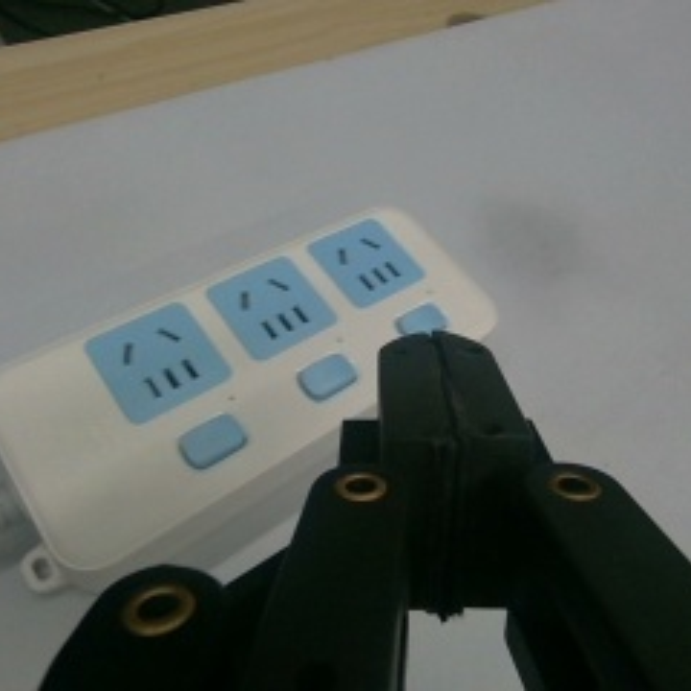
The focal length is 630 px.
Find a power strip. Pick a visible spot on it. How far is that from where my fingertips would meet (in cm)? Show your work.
Where the fingertips would meet: pixel (424, 387), depth ≈ 11.4 cm
Power strip: pixel (162, 421), depth ≈ 18.4 cm
Forward = object depth − fingertip depth = 18.4 − 11.4 = 7.0 cm
Right of the fingertips ≈ -7.1 cm
Down from the fingertips ≈ 1.5 cm
Straight-line distance = √(forward² + right² + down²) = √(7.0² + (-7.1)² + 1.5²) = 10.1 cm
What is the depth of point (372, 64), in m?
0.355
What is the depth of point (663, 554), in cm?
6.1
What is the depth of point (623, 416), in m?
0.258
